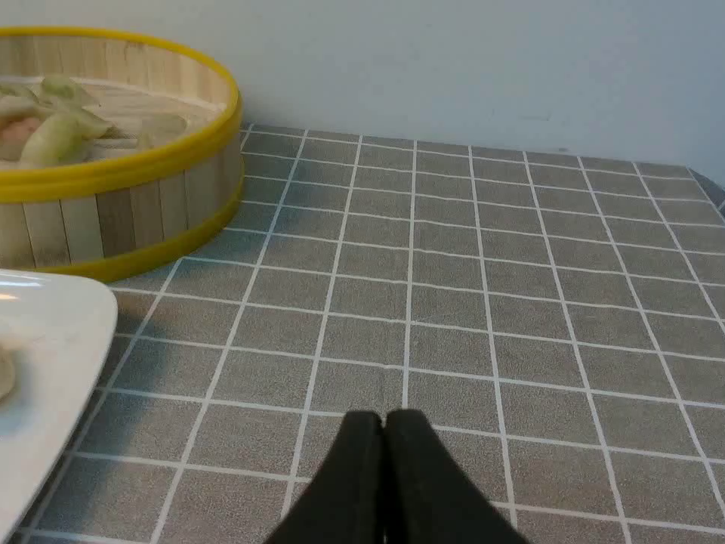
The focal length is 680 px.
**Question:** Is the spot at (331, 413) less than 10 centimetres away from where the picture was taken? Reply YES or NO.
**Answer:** NO

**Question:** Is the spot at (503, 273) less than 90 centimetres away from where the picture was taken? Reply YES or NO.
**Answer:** YES

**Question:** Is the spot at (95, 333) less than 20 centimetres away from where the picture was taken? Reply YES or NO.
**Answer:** NO

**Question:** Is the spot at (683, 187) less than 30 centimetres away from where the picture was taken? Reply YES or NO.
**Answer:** NO

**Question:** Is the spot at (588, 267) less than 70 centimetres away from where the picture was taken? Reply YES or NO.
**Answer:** YES

